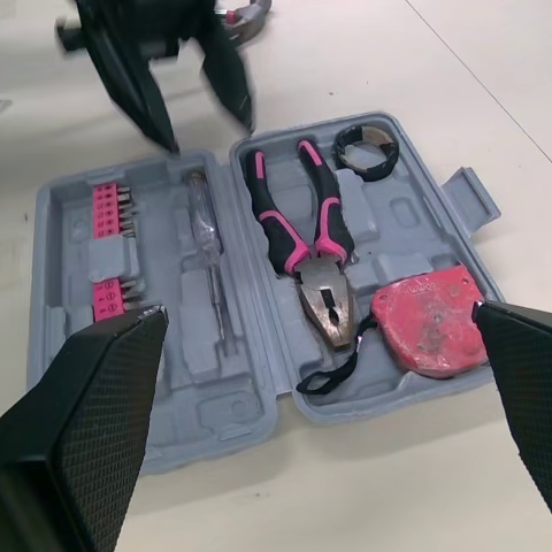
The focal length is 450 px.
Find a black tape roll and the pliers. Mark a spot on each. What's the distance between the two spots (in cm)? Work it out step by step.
Black tape roll: at (355, 135), depth: about 31.4 cm
Pliers: at (322, 281), depth: about 24.9 cm
Difference in the image plane: about 10.5 cm
Depth difference = 31.4 - 24.9 = 6.5 cm
Total distance = sqrt(difference in the image plane^2 + depth difference^2) = sqrt(10.5^2 + 6.5^2) = 12.3 cm
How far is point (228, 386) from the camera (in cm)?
22.7
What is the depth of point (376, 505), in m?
0.20
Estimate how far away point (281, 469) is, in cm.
21.2
